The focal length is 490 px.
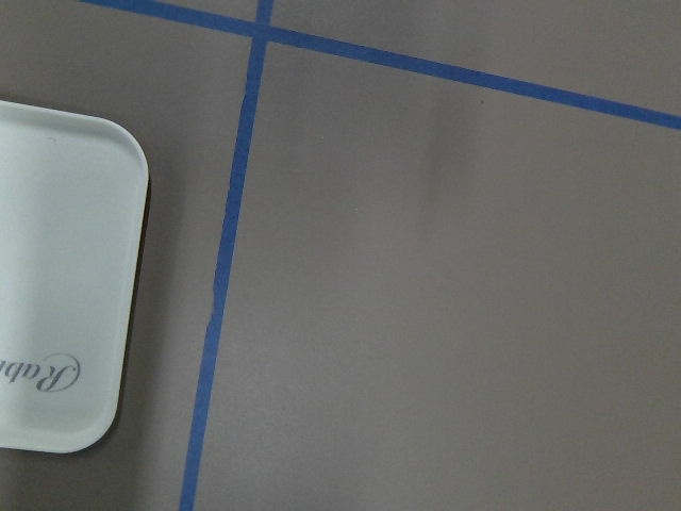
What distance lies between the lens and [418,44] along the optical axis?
345 mm

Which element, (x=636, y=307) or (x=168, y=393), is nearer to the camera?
(x=168, y=393)

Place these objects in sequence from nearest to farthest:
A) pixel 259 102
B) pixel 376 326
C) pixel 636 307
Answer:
pixel 259 102, pixel 376 326, pixel 636 307

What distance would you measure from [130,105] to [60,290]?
0.130 metres

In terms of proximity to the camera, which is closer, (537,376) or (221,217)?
(221,217)

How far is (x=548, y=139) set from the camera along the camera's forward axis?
0.362 m

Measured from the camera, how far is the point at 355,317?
13.93 inches

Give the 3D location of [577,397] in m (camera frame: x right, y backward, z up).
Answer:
(0.183, -0.379, -0.111)

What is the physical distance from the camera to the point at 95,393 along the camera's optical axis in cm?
33.2

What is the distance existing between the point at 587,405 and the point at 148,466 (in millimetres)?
330

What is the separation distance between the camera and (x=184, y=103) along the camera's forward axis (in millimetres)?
328

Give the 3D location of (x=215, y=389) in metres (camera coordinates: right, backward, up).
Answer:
(-0.088, -0.345, -0.095)

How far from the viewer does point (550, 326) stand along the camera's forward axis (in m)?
0.374

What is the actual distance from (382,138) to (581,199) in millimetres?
158

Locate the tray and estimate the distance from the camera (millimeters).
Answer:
[64, 266], 323 millimeters

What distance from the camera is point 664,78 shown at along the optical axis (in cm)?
37.0

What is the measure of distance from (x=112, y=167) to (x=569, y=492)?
416 millimetres

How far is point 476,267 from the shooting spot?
1.189 feet
